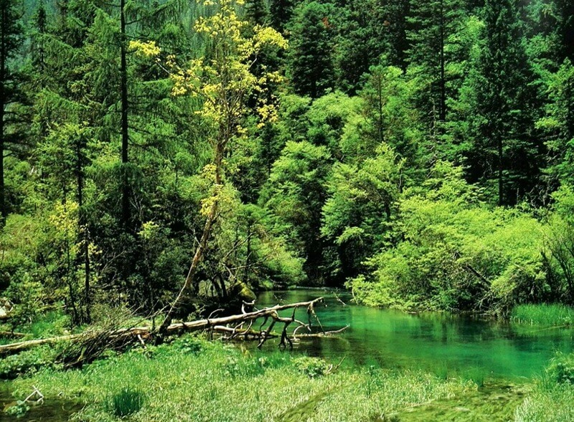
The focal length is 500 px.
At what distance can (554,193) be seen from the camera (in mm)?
21297

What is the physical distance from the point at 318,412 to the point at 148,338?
734cm

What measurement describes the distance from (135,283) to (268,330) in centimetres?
675

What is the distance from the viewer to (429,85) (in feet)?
144

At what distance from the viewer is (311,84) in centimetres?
5144

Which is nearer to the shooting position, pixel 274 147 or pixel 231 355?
pixel 231 355

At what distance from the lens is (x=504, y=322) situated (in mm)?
19531

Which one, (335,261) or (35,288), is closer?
(35,288)

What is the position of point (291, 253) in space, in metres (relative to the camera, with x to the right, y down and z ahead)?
(0.36, 3.36, 38.88)

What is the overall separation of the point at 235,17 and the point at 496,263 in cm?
1581

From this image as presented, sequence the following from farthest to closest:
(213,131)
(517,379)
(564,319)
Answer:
(213,131) → (564,319) → (517,379)

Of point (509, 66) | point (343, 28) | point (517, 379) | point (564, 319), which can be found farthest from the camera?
point (343, 28)

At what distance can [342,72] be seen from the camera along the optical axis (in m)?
51.2

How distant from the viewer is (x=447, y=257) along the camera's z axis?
23906mm

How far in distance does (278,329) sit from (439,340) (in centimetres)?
620

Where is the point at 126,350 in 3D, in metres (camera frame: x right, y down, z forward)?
(-4.23, 3.69, 13.14)

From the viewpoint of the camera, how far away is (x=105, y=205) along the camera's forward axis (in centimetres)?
2148

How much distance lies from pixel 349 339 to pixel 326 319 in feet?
17.9

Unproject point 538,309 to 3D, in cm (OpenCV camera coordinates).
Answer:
(964, 379, 1908)

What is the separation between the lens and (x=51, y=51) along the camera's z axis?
20.0 m

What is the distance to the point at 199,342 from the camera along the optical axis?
13516 millimetres

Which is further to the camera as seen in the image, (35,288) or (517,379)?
(35,288)

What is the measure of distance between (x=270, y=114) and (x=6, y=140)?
1761 cm
